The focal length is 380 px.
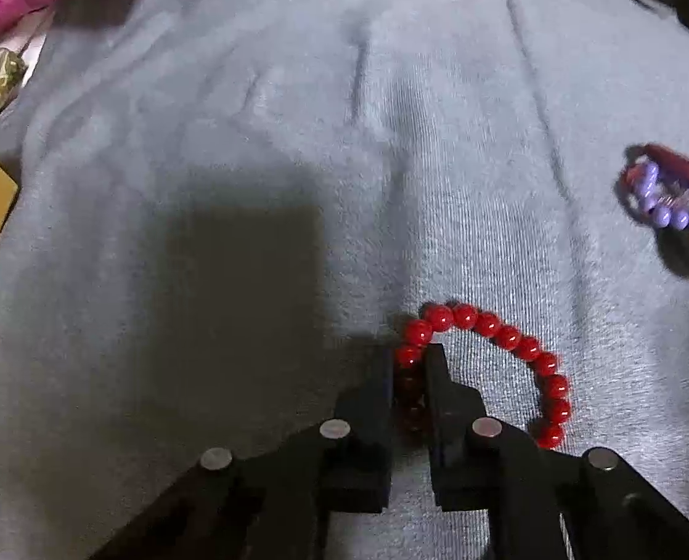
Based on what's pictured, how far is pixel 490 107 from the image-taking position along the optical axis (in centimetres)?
18.1

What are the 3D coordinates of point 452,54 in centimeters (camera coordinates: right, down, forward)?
(6.5, -14.5, 20.6)

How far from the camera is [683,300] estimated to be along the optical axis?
12.4 cm

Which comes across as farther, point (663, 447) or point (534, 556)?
point (663, 447)

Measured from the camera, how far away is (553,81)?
0.192 meters

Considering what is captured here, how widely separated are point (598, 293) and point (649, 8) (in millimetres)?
512

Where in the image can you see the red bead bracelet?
(501,336)

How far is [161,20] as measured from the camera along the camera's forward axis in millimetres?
273

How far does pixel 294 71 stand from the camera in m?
0.206

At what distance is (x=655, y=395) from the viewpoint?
0.111m

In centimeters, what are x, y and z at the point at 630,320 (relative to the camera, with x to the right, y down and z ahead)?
(11.8, 1.9, 12.5)

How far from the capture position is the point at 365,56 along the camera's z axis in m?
0.205

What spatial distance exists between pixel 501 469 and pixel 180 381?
123 mm

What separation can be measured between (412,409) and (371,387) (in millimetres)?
30

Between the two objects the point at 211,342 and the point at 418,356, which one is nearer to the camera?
the point at 418,356

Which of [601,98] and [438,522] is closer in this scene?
[438,522]

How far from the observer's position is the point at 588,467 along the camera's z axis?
0.189 feet

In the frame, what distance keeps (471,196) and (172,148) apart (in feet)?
0.526
